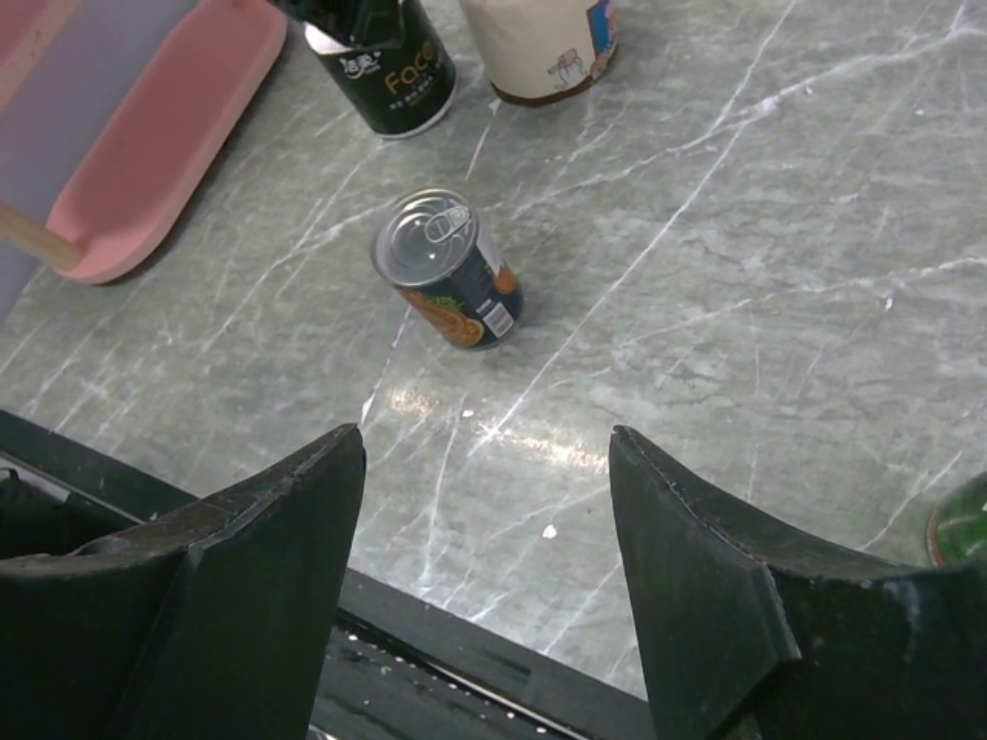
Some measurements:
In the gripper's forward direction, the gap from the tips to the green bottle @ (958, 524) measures 5 centimeters.
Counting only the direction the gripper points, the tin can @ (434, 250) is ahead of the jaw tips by 22 centimeters.
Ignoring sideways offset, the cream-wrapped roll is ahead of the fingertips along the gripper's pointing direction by 42 centimeters.
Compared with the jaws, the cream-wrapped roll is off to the right.
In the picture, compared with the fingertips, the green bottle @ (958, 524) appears lower.
